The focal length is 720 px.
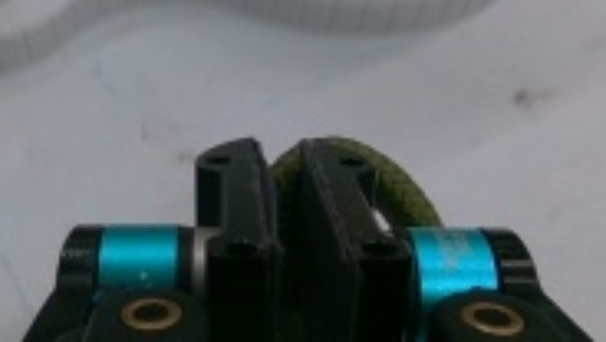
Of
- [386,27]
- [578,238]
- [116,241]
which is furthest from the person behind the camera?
[386,27]

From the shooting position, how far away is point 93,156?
21.1 cm

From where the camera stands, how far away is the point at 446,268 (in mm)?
83

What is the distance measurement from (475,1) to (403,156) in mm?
73

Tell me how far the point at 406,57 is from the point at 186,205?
9.6 cm

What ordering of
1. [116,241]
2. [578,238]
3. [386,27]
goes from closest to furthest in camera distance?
[116,241] < [578,238] < [386,27]

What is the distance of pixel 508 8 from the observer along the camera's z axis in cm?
27.4

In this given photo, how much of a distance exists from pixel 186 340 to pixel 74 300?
0.02m

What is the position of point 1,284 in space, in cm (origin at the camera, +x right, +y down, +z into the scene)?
(-8.2, 3.1, 18.6)

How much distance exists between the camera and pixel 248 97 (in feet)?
0.77

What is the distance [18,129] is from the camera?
0.695 ft

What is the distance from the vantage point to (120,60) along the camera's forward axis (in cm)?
23.2

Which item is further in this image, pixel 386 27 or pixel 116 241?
pixel 386 27

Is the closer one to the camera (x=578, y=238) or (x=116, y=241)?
(x=116, y=241)

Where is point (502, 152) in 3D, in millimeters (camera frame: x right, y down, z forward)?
(62, -6, 238)

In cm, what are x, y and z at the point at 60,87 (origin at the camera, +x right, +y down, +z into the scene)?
(-7.8, -2.7, 22.3)

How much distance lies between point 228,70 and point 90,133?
0.168 ft

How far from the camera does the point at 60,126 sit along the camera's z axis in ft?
0.71

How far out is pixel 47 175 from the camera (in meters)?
0.20

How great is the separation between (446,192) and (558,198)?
0.04 meters

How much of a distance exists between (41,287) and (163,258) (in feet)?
0.39

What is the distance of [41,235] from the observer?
0.641 ft
